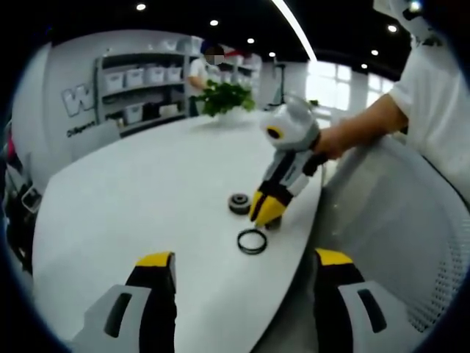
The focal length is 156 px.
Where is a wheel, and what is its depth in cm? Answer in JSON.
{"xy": [238, 203], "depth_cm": 27.7}
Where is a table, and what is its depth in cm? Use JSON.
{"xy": [147, 191], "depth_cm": 33.2}
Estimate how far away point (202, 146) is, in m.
0.609
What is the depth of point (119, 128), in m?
1.522
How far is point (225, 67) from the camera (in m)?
2.989
